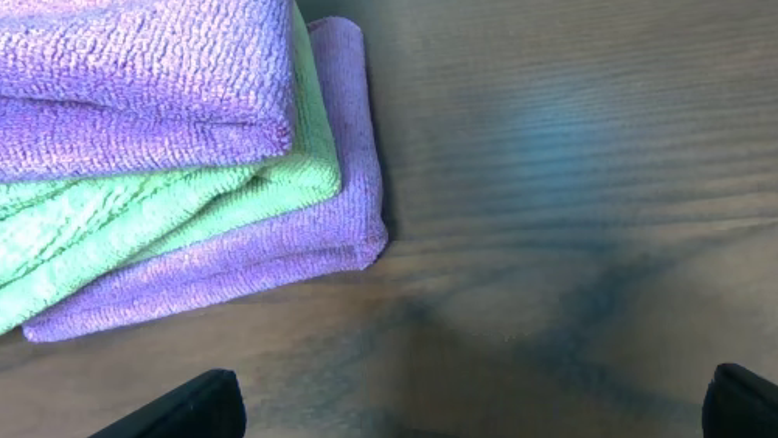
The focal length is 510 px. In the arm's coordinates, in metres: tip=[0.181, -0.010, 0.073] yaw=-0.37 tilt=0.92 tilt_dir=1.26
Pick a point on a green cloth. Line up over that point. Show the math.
Green cloth: at (53, 232)
Going straight down, the gripper lands at: (480, 423)
Error right in the image ~ -0.131 m
Error up in the image ~ 0.051 m
Image right, in the arm's axes = (cos(yaw), sin(yaw)) = (cos(-0.37), sin(-0.37)) = (0.932, -0.362)
Image up, in the arm's axes = (-sin(yaw), cos(yaw)) = (0.362, 0.932)
Move = error right * image right + error up * image up = -0.131 * (0.932, -0.362) + 0.051 * (0.362, 0.932) = (-0.104, 0.095) m
New position = tip + move = (0.181, -0.010) + (-0.104, 0.095) = (0.077, 0.085) m
Distance to move = sqrt((-0.104)**2 + 0.095**2) = 0.141 m
Lined up to begin with (within 0.02 m)? 0.141 >= 0.02, so no
